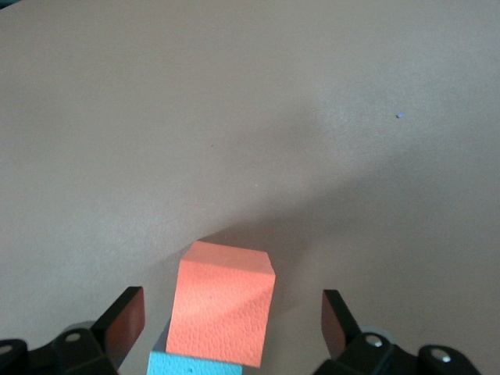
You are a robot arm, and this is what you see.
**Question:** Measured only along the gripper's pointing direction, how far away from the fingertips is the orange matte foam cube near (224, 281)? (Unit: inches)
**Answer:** Around 0.9 inches to go.

